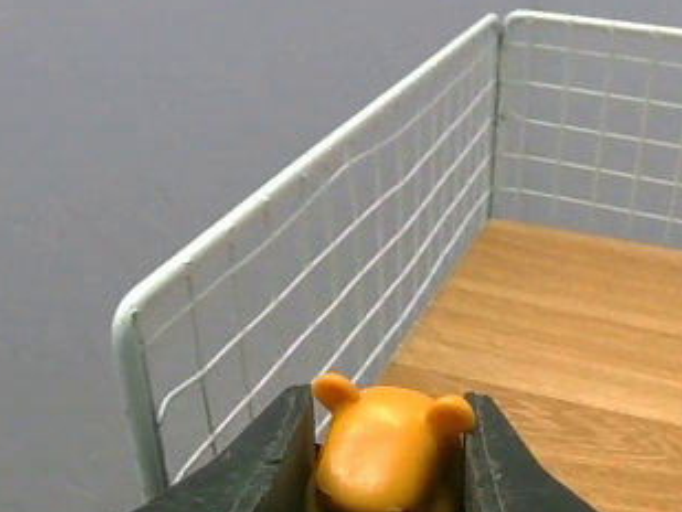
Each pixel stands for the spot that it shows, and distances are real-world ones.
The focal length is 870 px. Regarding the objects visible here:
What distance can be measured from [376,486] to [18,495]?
1.514 ft

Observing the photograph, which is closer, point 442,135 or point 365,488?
point 365,488

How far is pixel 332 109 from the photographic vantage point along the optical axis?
54.7cm

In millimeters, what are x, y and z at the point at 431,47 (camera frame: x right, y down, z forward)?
(60, -136, 574)

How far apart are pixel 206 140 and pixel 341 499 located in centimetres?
40.8

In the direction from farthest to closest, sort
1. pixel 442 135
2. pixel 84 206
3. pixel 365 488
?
pixel 84 206 → pixel 442 135 → pixel 365 488

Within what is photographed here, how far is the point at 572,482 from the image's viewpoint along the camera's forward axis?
0.593ft

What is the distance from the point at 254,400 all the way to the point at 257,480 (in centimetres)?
6.8

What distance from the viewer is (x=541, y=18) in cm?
27.1

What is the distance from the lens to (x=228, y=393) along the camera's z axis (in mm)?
165

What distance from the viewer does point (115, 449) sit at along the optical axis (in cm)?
54.7

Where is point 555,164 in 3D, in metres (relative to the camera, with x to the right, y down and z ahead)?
(0.153, -0.065, 0.613)

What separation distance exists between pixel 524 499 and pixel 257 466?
0.033m

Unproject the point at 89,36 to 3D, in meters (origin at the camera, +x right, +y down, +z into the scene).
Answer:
(-0.124, -0.108, 0.449)

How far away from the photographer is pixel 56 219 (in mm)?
473

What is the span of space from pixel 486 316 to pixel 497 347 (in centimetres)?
1.6

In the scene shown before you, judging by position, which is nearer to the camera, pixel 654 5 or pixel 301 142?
pixel 301 142

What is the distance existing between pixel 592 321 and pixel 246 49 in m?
0.317

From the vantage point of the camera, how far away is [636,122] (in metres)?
0.567

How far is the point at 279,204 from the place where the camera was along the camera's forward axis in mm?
158

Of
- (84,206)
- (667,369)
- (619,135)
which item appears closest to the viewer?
(667,369)

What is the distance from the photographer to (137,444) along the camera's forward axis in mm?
132

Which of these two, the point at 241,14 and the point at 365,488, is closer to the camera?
the point at 365,488
